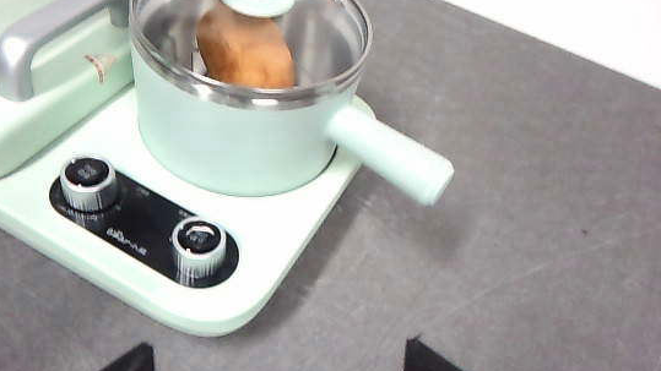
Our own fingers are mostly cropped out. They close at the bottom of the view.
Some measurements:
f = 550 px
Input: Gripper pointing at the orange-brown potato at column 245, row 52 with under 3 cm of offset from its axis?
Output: No
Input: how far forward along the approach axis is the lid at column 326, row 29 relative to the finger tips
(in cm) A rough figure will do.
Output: Roughly 31 cm
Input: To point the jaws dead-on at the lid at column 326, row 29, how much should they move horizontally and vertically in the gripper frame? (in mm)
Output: Right by 34 mm, then up by 61 mm
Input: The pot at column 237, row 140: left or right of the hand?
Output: Left
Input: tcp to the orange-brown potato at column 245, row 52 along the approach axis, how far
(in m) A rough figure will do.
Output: Roughly 0.27 m
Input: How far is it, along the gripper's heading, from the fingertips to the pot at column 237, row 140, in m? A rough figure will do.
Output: Roughly 0.24 m
